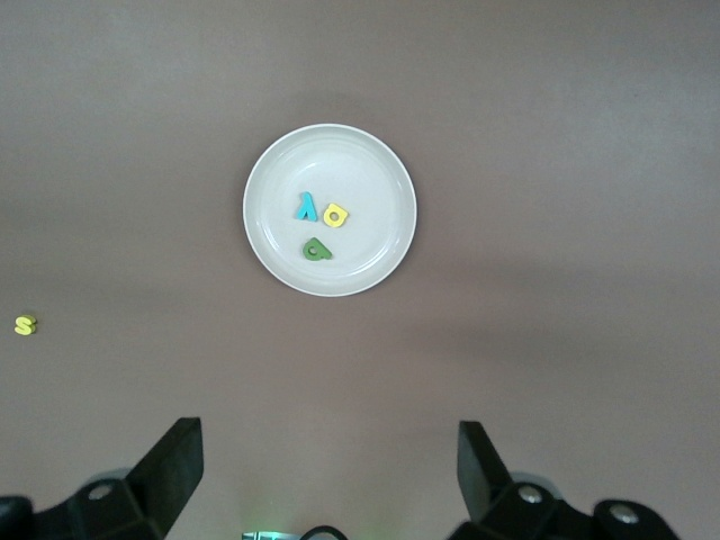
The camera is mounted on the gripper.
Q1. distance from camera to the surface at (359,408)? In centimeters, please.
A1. 59.4 cm

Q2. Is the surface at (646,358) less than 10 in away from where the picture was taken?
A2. no

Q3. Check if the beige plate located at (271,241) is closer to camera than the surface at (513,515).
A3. no

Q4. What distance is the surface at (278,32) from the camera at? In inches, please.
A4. 18.5 in

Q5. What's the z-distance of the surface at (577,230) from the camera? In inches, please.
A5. 20.9 in

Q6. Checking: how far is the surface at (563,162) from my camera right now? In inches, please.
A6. 20.1 in

